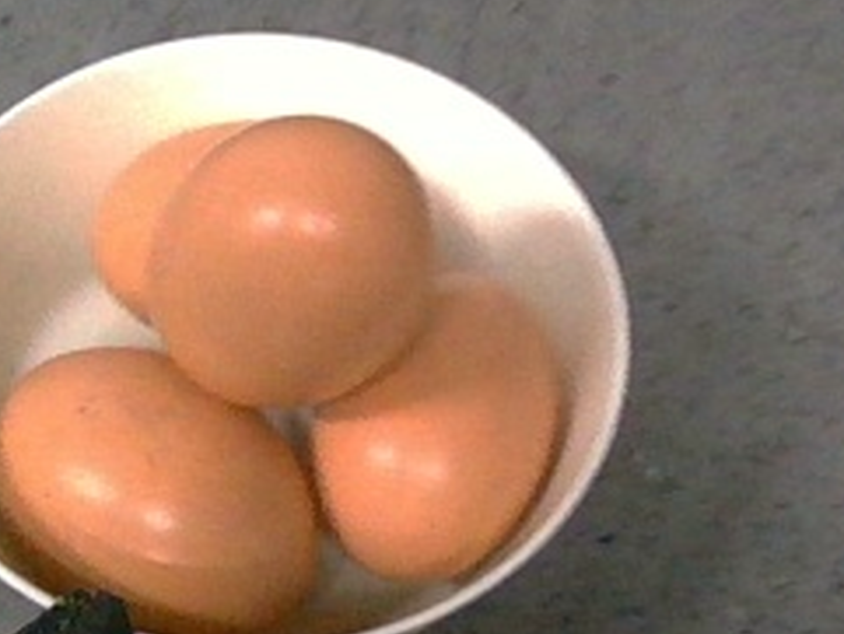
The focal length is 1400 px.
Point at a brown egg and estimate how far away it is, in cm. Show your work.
Location: (152, 492)
Opposite edges: (1, 422), (315, 567)
Apparent span = sqrt((315 - 1)**2 + (567 - 422)**2) = 346 px
Actual span ~ 5.4 cm
Distance from the camera = focal length * actual span / apparent span = 1400 * 5.4 / 346 = 21.8 cm
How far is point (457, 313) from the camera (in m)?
0.236
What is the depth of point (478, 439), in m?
0.223
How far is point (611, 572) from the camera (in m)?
0.260
